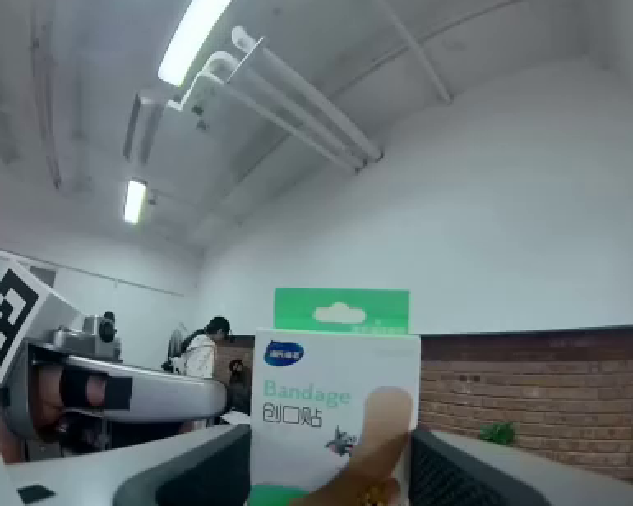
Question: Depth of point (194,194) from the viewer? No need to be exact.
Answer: It's roughly 320 centimetres from the lens.

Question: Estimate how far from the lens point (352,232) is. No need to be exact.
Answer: Point (352,232) sits about 187 centimetres away.

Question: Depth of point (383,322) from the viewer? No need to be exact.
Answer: Roughly 9 centimetres.

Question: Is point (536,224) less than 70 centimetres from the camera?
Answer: no

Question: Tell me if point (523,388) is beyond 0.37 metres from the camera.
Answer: yes

